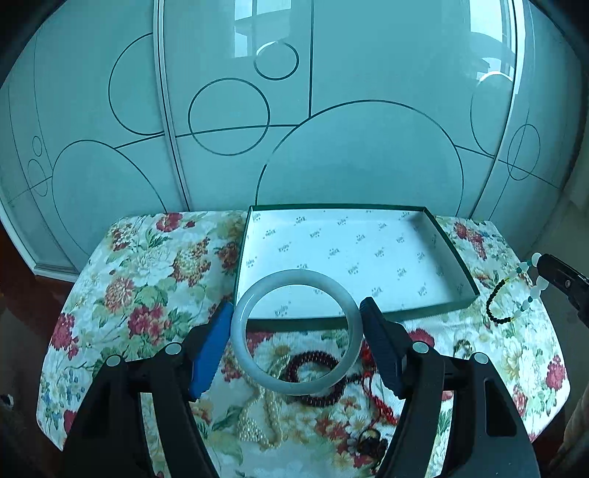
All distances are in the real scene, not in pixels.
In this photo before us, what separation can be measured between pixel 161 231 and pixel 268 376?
381 mm

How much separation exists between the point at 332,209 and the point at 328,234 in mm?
46

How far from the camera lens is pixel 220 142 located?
0.37 meters

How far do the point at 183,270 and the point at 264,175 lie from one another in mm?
232

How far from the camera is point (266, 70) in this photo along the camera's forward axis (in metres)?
0.28

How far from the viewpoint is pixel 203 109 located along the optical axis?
1.040 ft

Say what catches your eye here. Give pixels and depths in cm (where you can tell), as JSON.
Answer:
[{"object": "red cord charm", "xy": [379, 401]}, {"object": "pale jade bangle", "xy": [247, 353]}, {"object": "dark red bead bracelet", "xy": [313, 379]}, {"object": "floral tablecloth", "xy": [147, 294], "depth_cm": 27.3}, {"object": "green box", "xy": [457, 265], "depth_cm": 29.3}, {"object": "pearl necklace", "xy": [263, 416]}]

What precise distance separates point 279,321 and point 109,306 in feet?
0.90

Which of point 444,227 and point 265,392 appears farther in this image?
point 444,227

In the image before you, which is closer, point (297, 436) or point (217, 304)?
point (297, 436)

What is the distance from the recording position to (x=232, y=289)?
290mm

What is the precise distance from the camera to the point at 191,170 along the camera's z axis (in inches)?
15.73

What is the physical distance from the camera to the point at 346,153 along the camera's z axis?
1.269ft

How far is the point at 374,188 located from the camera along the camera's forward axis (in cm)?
43.8

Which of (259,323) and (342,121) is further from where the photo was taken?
(342,121)

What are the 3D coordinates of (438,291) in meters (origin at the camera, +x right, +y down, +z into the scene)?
(0.212, 0.067, 0.285)

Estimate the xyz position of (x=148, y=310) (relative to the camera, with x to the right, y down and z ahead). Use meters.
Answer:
(-0.206, 0.090, 0.255)

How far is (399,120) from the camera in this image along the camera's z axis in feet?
1.10
